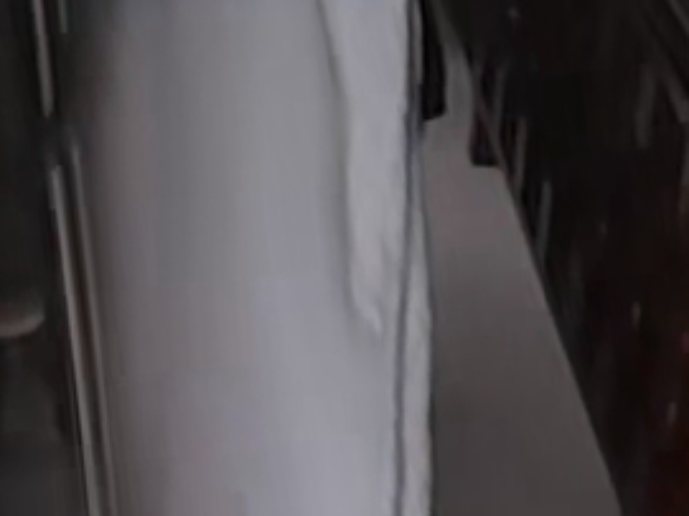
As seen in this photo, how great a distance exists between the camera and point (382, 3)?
3.217 ft

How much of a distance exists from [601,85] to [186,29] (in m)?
1.076

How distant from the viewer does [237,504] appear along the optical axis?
1.204 metres

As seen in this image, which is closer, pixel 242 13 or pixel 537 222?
pixel 242 13

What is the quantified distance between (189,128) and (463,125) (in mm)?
1616

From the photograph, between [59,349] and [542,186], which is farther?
[542,186]

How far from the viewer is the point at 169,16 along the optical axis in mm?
1003

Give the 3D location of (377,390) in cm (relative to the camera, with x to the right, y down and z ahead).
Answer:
(2.3, 9.2, 111.9)

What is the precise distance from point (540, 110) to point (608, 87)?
320 mm

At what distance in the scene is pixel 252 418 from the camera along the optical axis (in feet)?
3.788

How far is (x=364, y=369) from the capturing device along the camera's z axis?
1102 mm

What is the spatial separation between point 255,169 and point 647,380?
915 millimetres

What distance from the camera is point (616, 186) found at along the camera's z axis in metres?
1.942

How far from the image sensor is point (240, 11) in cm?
98.6

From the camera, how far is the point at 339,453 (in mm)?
1158

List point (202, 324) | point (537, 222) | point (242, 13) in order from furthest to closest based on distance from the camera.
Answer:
point (537, 222)
point (202, 324)
point (242, 13)

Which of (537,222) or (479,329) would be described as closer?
(537,222)

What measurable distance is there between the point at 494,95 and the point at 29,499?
1.579 m

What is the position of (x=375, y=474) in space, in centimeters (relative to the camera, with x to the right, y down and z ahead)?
(2.2, 15.7, 116.9)

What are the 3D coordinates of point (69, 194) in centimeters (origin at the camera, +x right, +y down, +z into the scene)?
(-16.9, -3.9, 102.8)

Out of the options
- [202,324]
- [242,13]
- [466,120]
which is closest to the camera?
[242,13]

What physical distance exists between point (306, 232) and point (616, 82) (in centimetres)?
95.1

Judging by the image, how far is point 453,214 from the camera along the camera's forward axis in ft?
8.644
